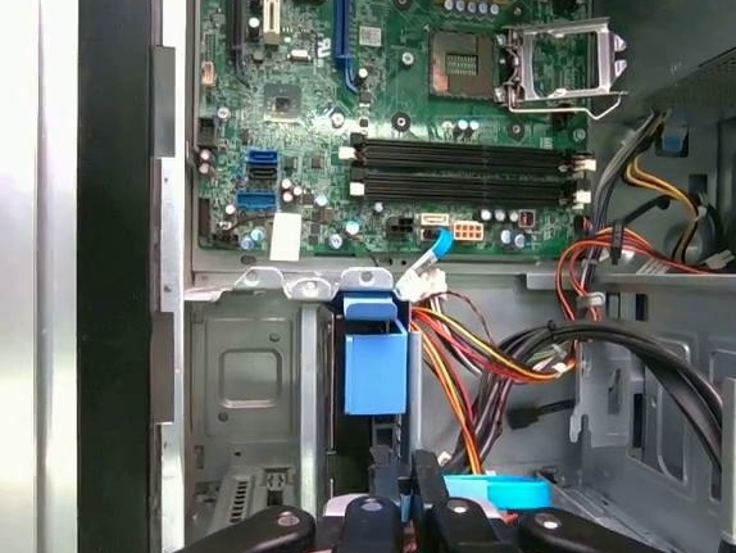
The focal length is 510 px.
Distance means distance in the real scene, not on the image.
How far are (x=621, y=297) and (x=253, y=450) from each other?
0.254 meters

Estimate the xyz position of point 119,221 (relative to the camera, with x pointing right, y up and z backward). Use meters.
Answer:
(-0.068, 0.015, -0.138)

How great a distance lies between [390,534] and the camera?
0.328 ft

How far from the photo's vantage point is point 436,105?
31.3 cm

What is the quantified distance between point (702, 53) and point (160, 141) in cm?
25.8

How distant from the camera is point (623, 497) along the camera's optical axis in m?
0.294

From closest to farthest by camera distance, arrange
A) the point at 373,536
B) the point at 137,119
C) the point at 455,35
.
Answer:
the point at 373,536 → the point at 137,119 → the point at 455,35

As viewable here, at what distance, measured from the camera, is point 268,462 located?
31.1cm

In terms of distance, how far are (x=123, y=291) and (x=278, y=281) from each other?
44 mm

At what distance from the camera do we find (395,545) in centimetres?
9.5

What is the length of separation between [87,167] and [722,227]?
38.5 centimetres

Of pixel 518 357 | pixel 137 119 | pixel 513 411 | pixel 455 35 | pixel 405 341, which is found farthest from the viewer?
pixel 513 411

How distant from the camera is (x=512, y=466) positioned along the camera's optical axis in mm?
340

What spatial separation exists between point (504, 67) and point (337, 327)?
23.3 cm

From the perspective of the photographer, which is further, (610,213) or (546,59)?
(610,213)

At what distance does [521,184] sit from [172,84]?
227mm

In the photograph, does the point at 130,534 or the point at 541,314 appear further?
the point at 541,314

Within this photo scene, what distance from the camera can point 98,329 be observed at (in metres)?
0.137

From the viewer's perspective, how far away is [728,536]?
0.600ft

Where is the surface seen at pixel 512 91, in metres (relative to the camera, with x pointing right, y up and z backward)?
(0.090, 0.115, -0.315)

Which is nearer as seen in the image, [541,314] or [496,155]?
[496,155]

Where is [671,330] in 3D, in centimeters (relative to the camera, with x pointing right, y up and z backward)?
(15.6, -2.8, -25.8)

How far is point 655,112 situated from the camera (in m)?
0.319
